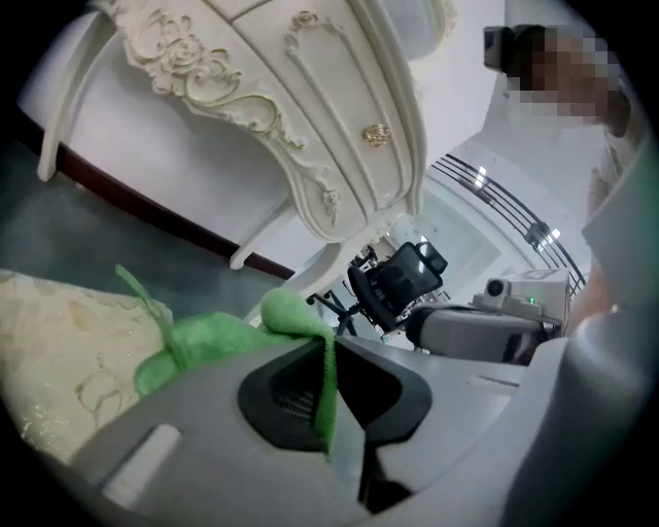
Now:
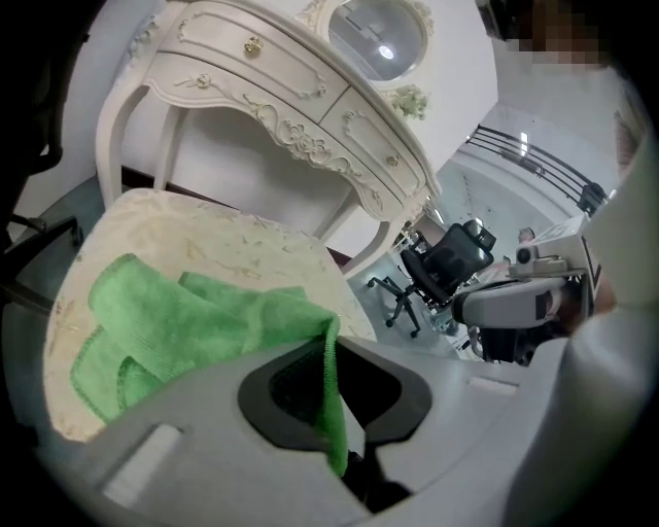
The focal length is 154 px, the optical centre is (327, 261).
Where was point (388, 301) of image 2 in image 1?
[330, 319]
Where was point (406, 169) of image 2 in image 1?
[390, 160]
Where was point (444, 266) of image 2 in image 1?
[391, 285]
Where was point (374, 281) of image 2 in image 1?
[314, 298]
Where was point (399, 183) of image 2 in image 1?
[371, 182]
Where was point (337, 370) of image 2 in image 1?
on the gripper
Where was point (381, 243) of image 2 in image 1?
[325, 271]
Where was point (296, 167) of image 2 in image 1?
[223, 139]
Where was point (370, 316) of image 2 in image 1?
hidden
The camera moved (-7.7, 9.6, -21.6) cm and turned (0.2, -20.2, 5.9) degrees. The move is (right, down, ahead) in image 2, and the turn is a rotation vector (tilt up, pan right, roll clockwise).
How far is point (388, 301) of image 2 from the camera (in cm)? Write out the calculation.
In image 1: (330, 319)
Lens distortion: small
Corrected for the turn = (330, 319) rotated by (-0.2, 20.2, -5.9) degrees = (394, 321)
Parallax in y = 321 - 301 = 20 px
Pixels from centre = 321 - 261 = 60 px
Depth = (focal length * move down - pixels from centre * move ahead) / parallax = (154 * 9.6 - 60 * (-21.6)) / 20 = (1478.4 - (-1296)) / 20 = 2774.4 / 20 = 138.7 cm
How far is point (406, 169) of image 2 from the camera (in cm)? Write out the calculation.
In image 1: (390, 160)
Lens distortion: too large to triangulate
Estimated depth ≈ 39.1 cm
